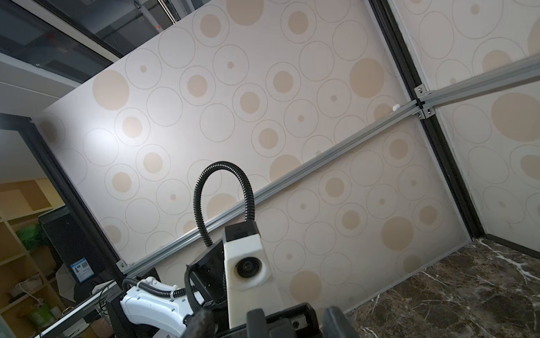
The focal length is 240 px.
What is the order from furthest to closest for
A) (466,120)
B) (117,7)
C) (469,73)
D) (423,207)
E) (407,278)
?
(117,7) → (423,207) → (407,278) → (466,120) → (469,73)

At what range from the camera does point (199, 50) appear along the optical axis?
709 mm

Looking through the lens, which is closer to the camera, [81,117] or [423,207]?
[81,117]

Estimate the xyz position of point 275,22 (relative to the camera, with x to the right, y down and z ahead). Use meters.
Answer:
(0.016, -0.393, 0.715)

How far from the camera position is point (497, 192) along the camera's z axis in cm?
63.2

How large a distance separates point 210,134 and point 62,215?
0.59m

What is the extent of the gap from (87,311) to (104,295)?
0.06 m

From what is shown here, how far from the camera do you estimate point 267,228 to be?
0.74 meters

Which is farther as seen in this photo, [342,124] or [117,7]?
[117,7]

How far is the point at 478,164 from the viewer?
650 mm

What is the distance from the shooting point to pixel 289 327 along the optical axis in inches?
7.26

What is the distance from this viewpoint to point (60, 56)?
2.25 metres

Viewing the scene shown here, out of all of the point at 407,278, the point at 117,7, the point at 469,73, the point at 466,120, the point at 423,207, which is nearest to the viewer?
the point at 469,73

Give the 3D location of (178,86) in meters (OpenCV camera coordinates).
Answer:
(-0.266, -0.223, 0.712)

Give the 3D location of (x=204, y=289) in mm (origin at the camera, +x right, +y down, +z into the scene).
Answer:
(-75, 130, 265)

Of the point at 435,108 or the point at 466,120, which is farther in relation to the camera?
the point at 435,108

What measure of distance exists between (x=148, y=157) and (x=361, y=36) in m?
0.72

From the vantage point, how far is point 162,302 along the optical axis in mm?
373

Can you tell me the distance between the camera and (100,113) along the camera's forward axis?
706 millimetres

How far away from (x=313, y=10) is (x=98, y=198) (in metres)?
0.82

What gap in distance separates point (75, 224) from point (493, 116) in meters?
1.25

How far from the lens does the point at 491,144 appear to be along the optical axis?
591 millimetres

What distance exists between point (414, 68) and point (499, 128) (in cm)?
26.4
